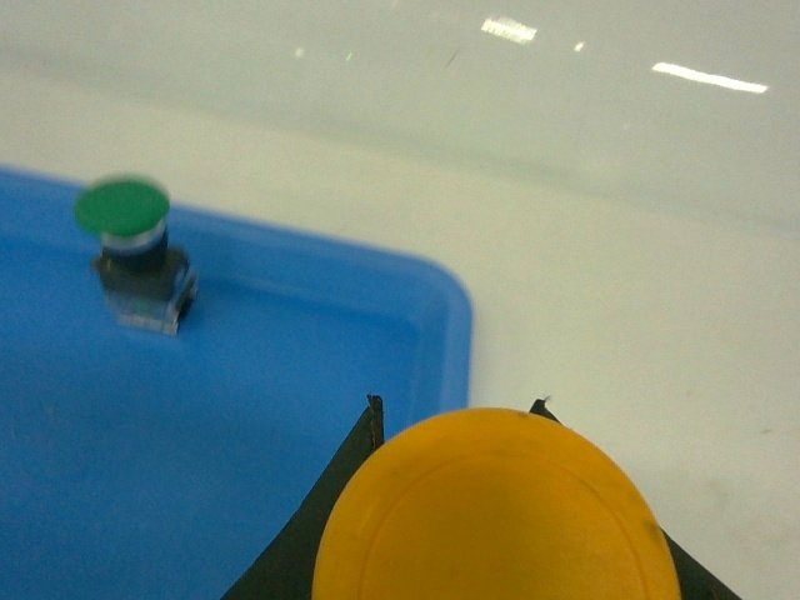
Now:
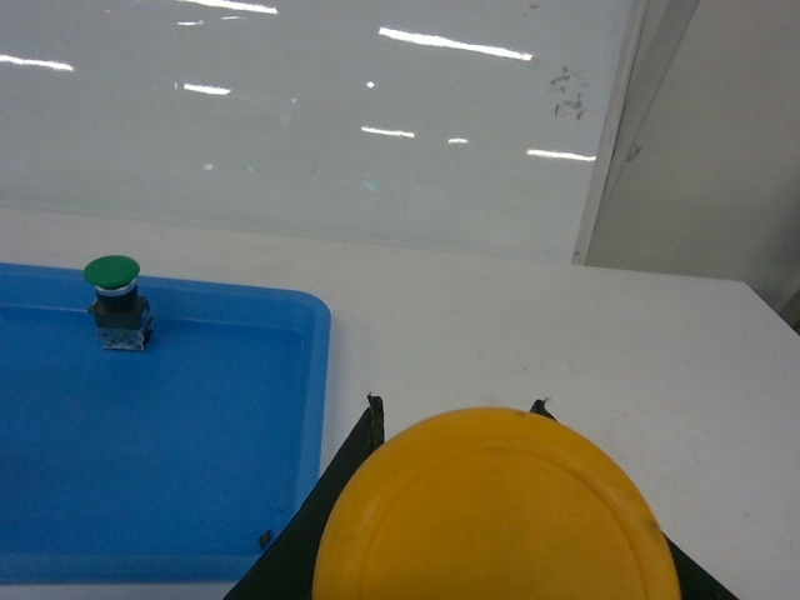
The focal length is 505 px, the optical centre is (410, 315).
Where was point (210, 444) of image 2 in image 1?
[265, 528]
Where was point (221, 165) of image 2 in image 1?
[318, 40]
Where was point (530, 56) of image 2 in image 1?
out of view
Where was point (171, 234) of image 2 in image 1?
[241, 139]
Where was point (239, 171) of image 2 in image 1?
[343, 53]
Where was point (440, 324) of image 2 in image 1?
[625, 329]
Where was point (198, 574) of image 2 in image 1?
out of view
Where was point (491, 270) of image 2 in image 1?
[692, 243]
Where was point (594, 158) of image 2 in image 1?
out of view
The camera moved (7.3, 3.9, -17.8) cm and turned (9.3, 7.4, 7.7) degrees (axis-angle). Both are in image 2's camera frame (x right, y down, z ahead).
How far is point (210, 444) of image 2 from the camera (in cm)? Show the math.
Match in image 1: (265, 528)
Lens distortion: small
Without the rotation = (265, 528) rotated by (-9.3, -7.4, -7.7) degrees = (214, 671)
Parallax in y = 671 − 444 = 227 px
Pixels from centre = 671 − 315 = 356 px
Depth = (focal length × move down − pixels from centre × move ahead) / parallax = (505 × 3.9 − 356 × (-17.8)) / 227 = (1969.5 − (-6336.8)) / 227 = 8306.3 / 227 = 36.6 cm
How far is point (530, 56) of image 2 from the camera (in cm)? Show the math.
Match in image 1: out of view, so can't triangulate
Depth by eye ≈ 59.2 cm
